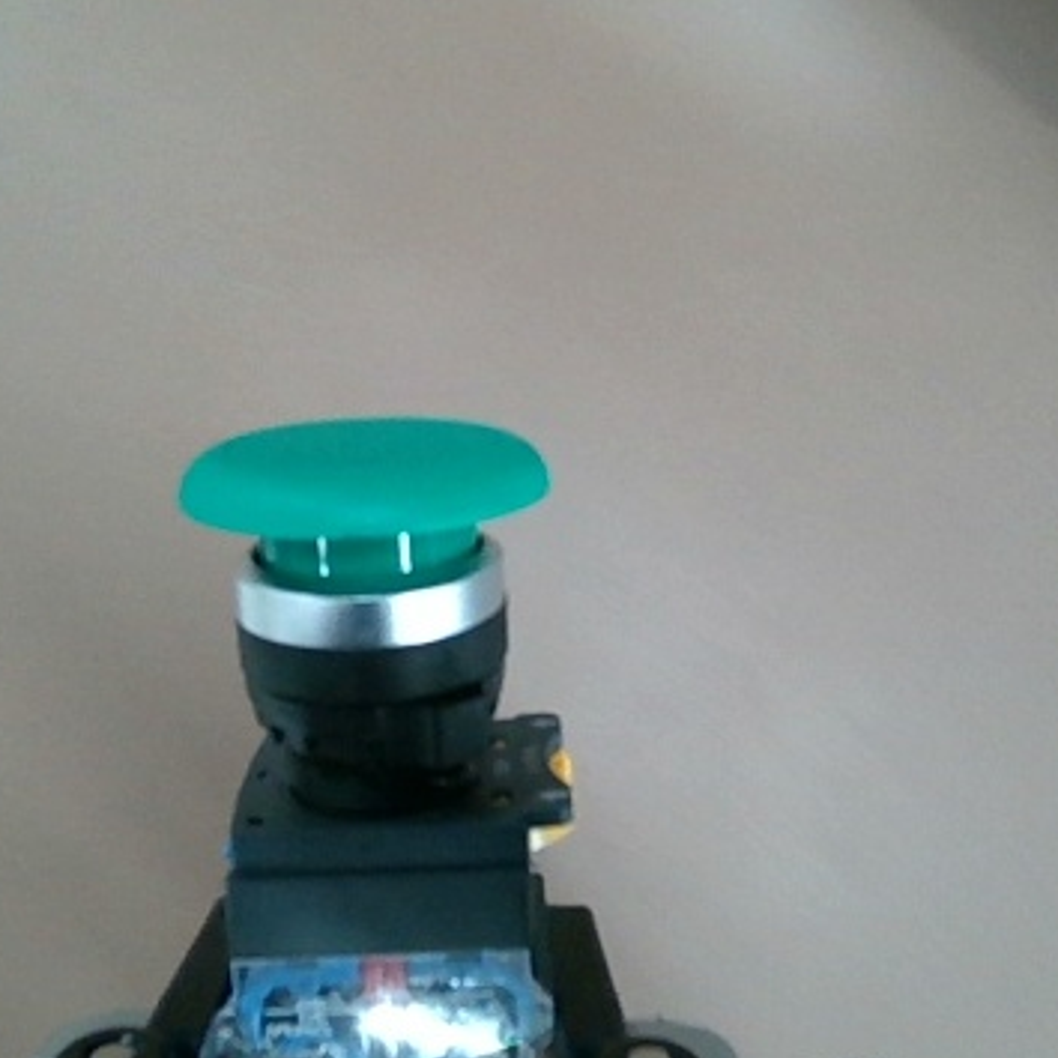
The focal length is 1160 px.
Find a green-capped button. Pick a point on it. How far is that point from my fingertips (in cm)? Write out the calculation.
Where the fingertips would meet: pixel (412, 972), depth ~ 16.4 cm
Green-capped button: pixel (357, 503), depth ~ 11.4 cm
Forward = object depth - fingertip depth = 11.4 - 16.4 = -5.0 cm
Right of the fingertips ~ -0.2 cm
Down from the fingertips ~ -6.4 cm
Straight-line distance = sqrt(forward**2 + right**2 + down**2) = sqrt((-5.0)**2 + (-0.2)**2 + (-6.4)**2) = 8.1 cm
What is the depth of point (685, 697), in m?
0.375
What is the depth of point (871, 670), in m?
0.374
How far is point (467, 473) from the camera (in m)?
0.121
